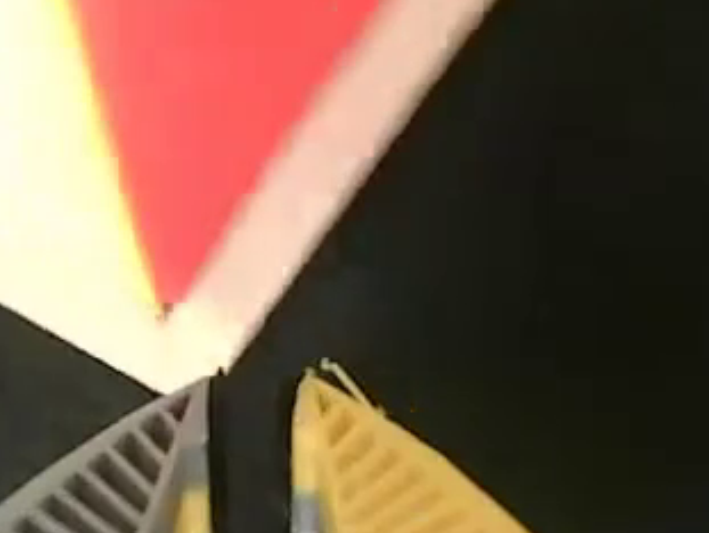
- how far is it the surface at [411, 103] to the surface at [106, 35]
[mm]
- 39 millimeters
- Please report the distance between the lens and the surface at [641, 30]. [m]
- 0.130 meters
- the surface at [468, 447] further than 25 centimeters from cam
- No
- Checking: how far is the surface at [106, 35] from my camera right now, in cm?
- 12.6 centimeters
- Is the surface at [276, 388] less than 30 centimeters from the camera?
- Yes
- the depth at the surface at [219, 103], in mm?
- 129 millimeters
